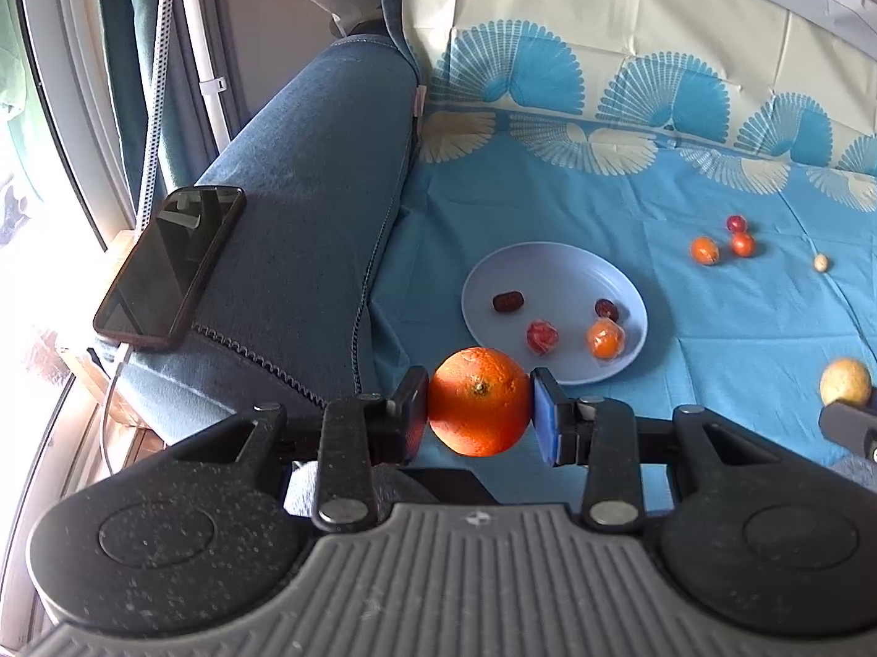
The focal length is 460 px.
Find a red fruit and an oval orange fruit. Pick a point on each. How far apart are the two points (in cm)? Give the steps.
Red fruit: pixel (541, 338), depth ~ 44.2 cm
Oval orange fruit: pixel (479, 390), depth ~ 13.6 cm
Difference in the image plane ~ 6.6 cm
Depth difference = 44.2 - 13.6 = 30.6 cm
Straight-line distance = sqrt(difference in the image plane**2 + depth difference**2) = sqrt(6.6**2 + 30.6**2) = 31.3 cm
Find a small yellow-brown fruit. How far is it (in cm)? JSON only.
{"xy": [846, 379], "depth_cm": 14.8}
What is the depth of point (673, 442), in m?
0.087
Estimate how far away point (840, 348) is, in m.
0.463
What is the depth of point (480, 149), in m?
0.756
